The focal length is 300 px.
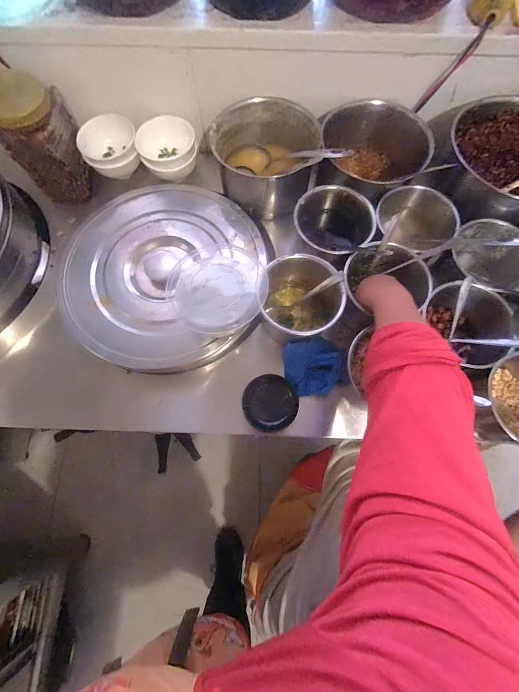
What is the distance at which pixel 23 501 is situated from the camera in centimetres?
106.9

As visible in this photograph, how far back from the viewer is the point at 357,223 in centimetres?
53.9

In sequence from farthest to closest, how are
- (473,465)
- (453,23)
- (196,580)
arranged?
(196,580) > (453,23) > (473,465)

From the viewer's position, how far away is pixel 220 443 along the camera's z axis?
1.200 m

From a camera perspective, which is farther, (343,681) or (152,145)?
(152,145)

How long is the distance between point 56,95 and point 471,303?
2.679 feet

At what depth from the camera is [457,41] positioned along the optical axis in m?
0.495

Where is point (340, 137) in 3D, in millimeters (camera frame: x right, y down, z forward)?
(167, -431, 621)

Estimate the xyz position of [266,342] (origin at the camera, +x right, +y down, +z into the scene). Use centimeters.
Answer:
(1.6, -0.8, 63.9)

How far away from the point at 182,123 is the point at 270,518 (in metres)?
0.989

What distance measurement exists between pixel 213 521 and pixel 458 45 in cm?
140.0

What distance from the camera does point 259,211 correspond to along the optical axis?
0.592 m

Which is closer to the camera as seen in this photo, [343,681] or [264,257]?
[343,681]

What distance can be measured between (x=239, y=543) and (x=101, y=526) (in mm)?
503

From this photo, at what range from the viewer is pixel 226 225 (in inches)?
22.63

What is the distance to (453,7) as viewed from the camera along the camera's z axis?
1.578 feet

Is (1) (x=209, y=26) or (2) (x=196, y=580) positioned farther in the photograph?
(2) (x=196, y=580)

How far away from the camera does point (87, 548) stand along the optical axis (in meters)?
1.057

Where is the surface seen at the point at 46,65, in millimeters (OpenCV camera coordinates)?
(-409, -539, 577)

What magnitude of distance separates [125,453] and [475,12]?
1456 millimetres

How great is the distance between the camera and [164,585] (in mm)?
1023

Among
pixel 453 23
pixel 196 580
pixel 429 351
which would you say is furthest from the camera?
pixel 196 580

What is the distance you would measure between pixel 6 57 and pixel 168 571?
1.405 metres
